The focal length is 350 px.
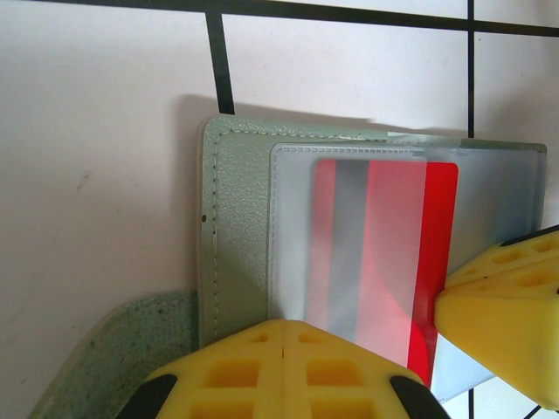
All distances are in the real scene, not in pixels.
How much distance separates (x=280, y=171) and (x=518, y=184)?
0.11m

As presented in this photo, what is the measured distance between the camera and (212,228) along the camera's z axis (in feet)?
0.26

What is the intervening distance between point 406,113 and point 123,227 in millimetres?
93

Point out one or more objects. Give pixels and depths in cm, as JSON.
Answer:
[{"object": "flat grey-green folding card holder", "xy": [237, 226], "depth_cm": 8.2}, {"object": "red plastic credit card", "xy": [383, 244], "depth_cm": 10.6}]

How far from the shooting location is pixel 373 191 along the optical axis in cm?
10.0

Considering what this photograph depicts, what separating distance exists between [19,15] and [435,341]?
0.489ft

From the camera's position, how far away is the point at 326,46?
0.10 metres

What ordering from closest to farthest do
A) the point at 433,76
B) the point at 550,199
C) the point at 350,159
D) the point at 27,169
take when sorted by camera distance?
1. the point at 27,169
2. the point at 350,159
3. the point at 433,76
4. the point at 550,199

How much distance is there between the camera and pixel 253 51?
8.5 centimetres

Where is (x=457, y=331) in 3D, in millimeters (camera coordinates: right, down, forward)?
(59, 40, 113)

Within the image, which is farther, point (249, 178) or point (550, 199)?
point (550, 199)

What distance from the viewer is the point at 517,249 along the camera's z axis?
124 millimetres

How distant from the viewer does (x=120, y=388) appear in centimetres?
7.8

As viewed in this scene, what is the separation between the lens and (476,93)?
131mm

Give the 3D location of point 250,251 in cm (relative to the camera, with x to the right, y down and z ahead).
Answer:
(-0.7, 1.0, 8.5)

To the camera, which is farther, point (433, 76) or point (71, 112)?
point (433, 76)

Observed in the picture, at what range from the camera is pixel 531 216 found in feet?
0.50
